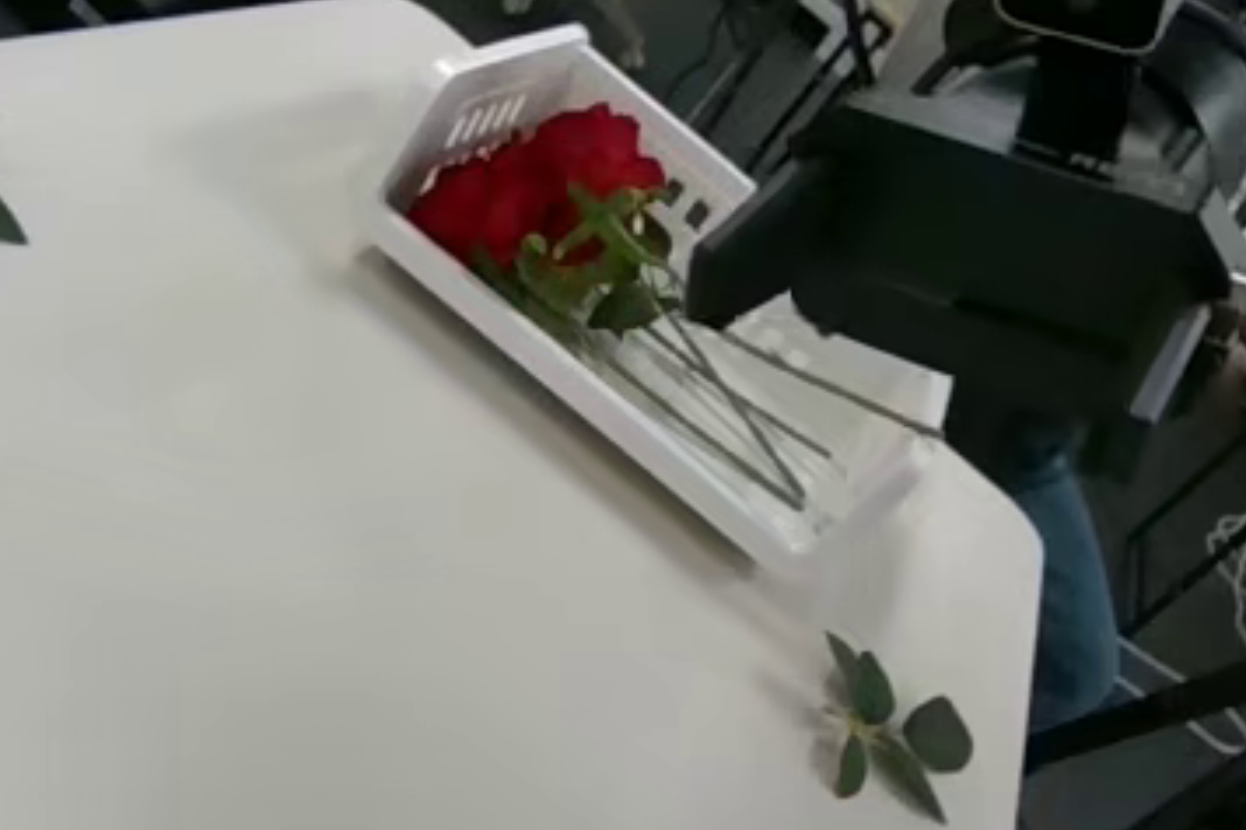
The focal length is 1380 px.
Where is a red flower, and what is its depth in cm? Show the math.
Pixel: (491, 204)
Edges: (434, 240), (638, 131)
Apparent span = √((638 - 434)² + (240 - 131)²) = 231 px
True span ≈ 14.6 cm
Distance = focal length × true span / apparent span = 1380 × 14.6 / 231 = 87.2 cm
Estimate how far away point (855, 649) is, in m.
0.840
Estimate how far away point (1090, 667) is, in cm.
169.8
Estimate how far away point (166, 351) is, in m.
0.652
